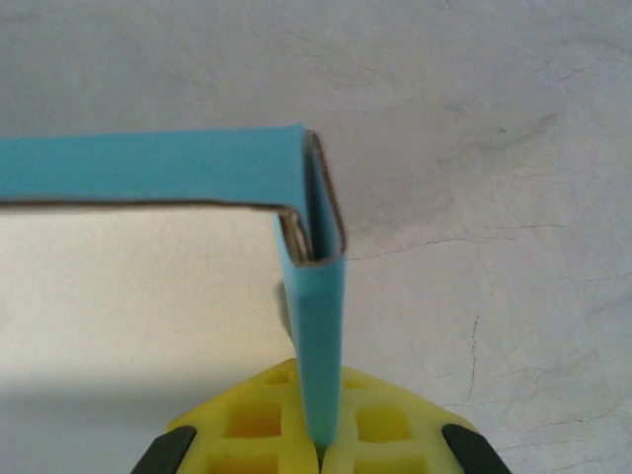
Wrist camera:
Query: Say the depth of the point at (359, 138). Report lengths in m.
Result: 0.201 m
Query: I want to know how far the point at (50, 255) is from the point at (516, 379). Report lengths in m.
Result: 0.242 m
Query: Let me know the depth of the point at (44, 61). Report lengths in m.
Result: 0.161 m
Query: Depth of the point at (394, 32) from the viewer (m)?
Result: 0.210 m
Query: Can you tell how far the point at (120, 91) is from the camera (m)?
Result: 0.169 m
